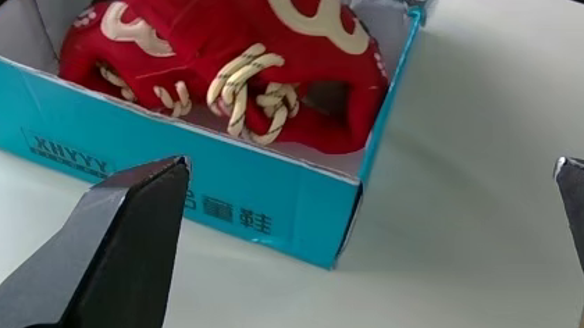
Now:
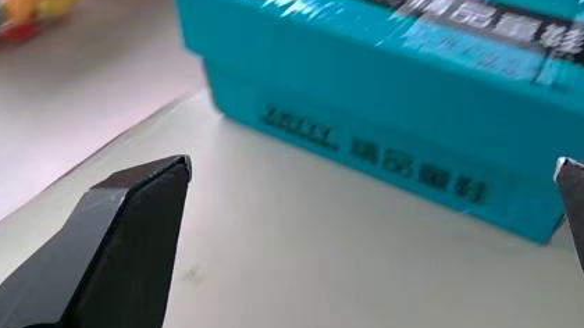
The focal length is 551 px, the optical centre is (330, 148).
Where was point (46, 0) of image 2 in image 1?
out of view
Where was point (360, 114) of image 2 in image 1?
[135, 150]
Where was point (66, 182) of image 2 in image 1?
out of view
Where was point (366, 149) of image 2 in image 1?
hidden
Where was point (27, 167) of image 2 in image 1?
out of view
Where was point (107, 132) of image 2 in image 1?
out of view
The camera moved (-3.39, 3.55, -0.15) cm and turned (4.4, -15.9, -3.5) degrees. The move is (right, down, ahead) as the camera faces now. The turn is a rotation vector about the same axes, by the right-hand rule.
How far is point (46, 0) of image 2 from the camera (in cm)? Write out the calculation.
Match in image 1: out of view, so can't triangulate
Depth by eye: about 39.4 cm
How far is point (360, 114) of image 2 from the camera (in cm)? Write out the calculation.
Match in image 1: (135, 150)
Lens distortion: small
Without the rotation = (135, 150) rotated by (-4.4, 15.9, 3.5) degrees = (294, 185)
Shift in y = 185 - 114 = 71 px
Pixels from centre = 185 - 148 = 37 px
Depth = (focal length * move down - pixels from centre * move ahead) / shift = (551 * 3.55 - 37 * (-0.15)) / 71 = (1956.05 - (-5.55)) / 71 = 1961.6 / 71 = 27.6 cm
